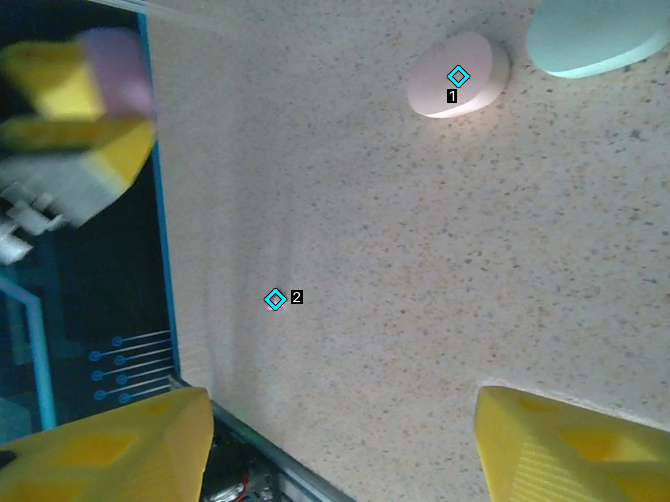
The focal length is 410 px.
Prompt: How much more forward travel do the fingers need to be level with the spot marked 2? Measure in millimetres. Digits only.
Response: 303

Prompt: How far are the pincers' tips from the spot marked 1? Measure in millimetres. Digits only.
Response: 202

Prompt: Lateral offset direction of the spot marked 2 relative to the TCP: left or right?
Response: left

